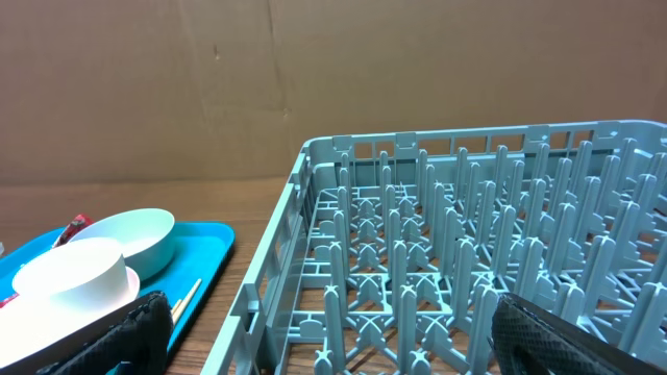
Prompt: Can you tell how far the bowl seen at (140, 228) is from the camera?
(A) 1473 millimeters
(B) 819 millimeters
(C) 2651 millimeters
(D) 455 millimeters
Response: (D) 455 millimeters

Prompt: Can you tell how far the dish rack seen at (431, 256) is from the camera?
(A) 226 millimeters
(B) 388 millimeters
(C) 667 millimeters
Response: (B) 388 millimeters

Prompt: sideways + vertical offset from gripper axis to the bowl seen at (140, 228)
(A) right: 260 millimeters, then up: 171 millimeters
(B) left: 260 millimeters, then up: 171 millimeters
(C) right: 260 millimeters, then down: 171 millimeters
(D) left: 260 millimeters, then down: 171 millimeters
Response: (D) left: 260 millimeters, then down: 171 millimeters

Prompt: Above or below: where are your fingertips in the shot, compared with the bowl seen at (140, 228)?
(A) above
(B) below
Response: (B) below

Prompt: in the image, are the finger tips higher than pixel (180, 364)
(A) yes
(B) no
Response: (A) yes

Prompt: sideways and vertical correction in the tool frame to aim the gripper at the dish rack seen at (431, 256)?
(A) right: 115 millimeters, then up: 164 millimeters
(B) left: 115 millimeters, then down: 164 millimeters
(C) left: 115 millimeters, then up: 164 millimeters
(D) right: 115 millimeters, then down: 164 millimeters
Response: (D) right: 115 millimeters, then down: 164 millimeters

